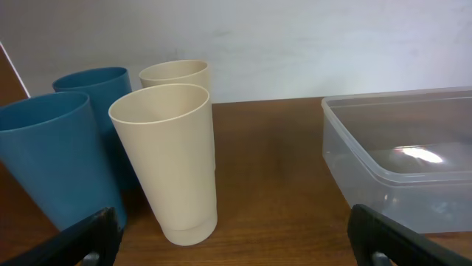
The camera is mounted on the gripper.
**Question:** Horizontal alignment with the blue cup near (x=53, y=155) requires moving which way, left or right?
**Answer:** Compared with the jaws, the blue cup near (x=53, y=155) is off to the left.

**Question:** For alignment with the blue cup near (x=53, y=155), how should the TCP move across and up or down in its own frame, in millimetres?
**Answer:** To line the gripper up with the blue cup near (x=53, y=155) in its own frame, it should move 162 mm left and 38 mm down.

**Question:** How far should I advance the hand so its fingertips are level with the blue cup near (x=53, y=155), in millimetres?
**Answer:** Along the gripper's pointing direction, the blue cup near (x=53, y=155) lies ahead of the fingertips by 109 mm.

